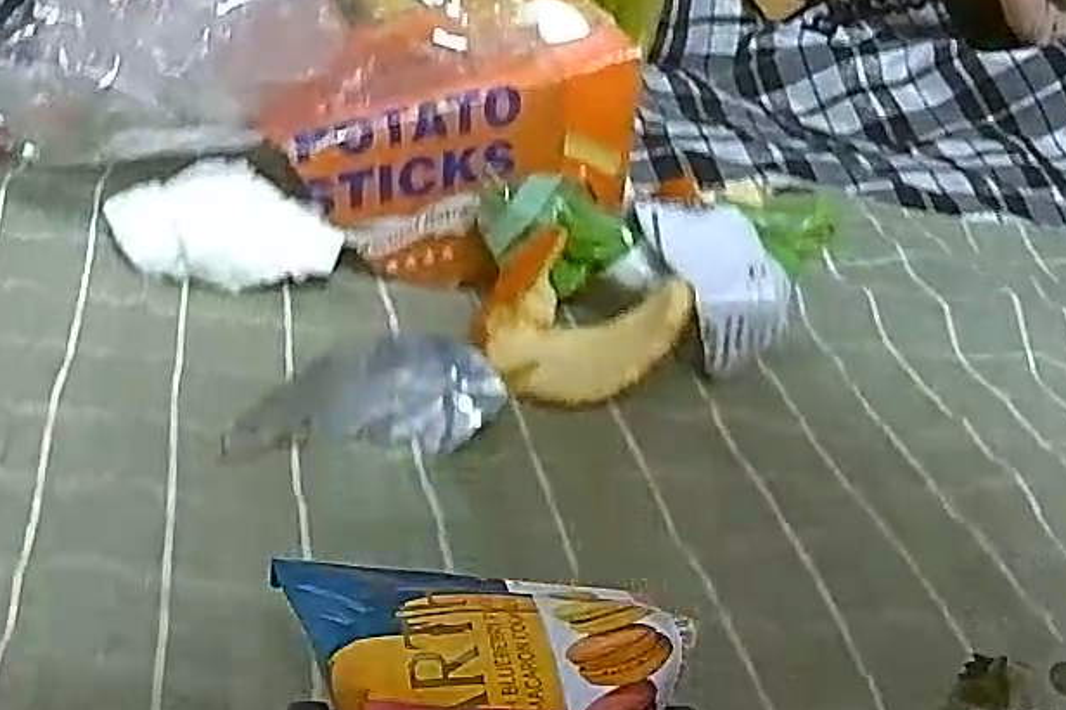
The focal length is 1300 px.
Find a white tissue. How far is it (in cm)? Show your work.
Position in the image: (215, 225)
Edges: (116, 243), (316, 211)
Size in the image = √((316 − 116)² + (243 − 211)²) = 203 px
Physical size ≈ 5.8 cm
Depth = focal length × physical size / size in the image = 1300 × 5.8 / 203 = 37.1 cm
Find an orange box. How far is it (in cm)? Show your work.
Position in the image: (436, 109)
Edges: (320, 205), (630, 43)
Size in the image = √((630 − 320)² + (205 − 43)²) = 350 px
Physical size ≈ 10.3 cm
Depth = focal length × physical size / size in the image = 1300 × 10.3 / 350 = 38.3 cm
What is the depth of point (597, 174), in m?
0.392
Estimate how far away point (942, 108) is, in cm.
70.0
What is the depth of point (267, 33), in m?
0.324
